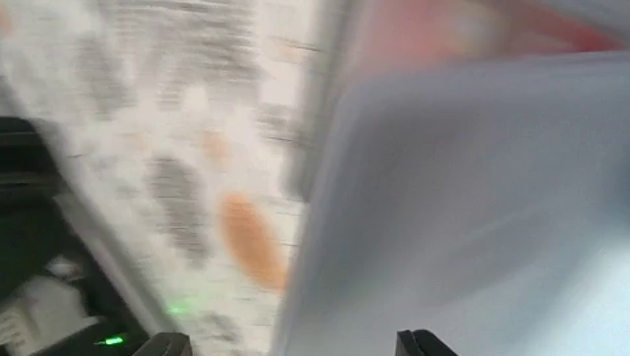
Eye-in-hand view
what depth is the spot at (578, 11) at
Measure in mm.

102 millimetres

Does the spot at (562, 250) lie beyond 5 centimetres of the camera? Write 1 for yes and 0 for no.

1

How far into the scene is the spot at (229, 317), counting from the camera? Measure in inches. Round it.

10 inches

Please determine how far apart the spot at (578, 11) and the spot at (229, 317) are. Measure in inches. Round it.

8 inches

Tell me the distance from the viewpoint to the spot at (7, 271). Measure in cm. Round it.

9 centimetres

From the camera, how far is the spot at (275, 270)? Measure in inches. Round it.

8 inches

